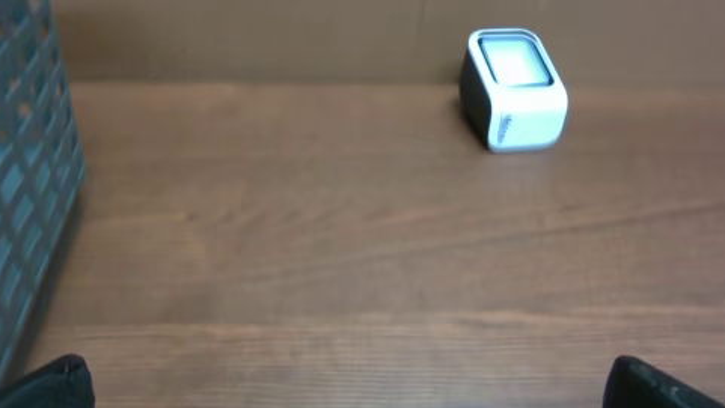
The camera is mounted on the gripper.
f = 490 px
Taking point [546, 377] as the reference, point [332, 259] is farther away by 6.6 centimeters.
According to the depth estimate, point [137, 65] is 60.2 centimeters from the camera.
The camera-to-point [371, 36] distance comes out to 61.4 centimeters.
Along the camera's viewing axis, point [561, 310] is 38.5 centimeters out.
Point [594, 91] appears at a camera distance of 67.6 centimeters.
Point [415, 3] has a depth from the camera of 59.4 centimeters.
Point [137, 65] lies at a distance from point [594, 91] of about 60.0 centimeters.
